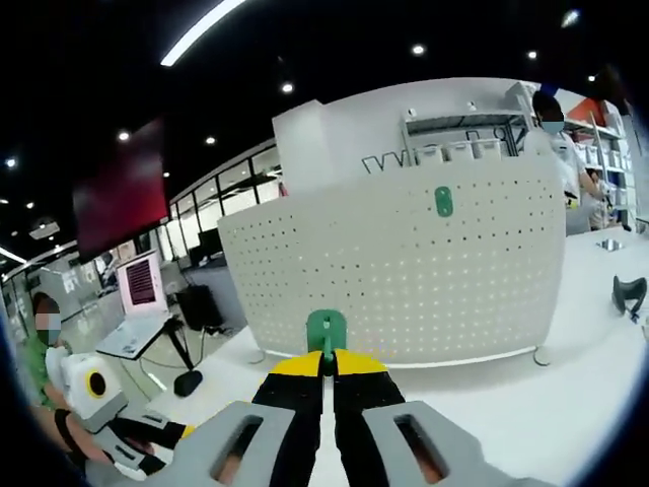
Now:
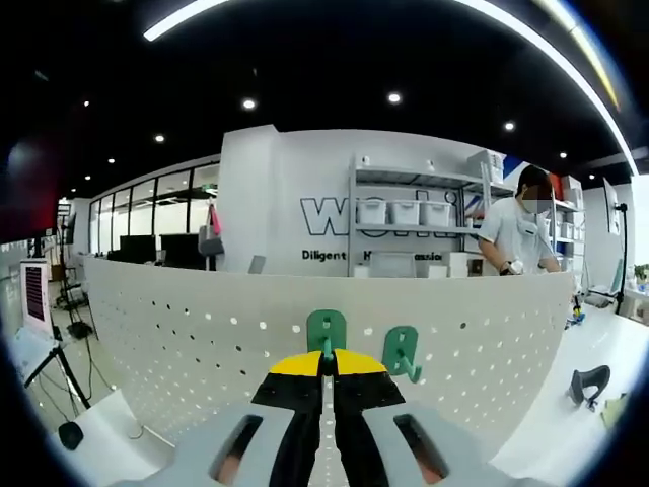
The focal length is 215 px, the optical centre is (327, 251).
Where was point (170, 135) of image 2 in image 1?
[220, 135]
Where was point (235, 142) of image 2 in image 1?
[285, 124]
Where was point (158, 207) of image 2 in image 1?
[225, 201]
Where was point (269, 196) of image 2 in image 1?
[332, 163]
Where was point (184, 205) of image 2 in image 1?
[249, 192]
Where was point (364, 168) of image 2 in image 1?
[412, 120]
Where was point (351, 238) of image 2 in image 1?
hidden
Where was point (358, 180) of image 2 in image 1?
[410, 131]
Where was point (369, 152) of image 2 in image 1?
[414, 104]
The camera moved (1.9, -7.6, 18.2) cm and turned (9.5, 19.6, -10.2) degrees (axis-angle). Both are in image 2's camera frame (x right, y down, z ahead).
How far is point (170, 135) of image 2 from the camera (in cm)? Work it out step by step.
Same point in image 1: (220, 135)
Lens distortion: too large to triangulate
Depth ~ 252.1 cm
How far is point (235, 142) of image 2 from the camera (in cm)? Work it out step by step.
Same point in image 1: (285, 124)
Lens distortion: too large to triangulate
Depth ~ 234.0 cm
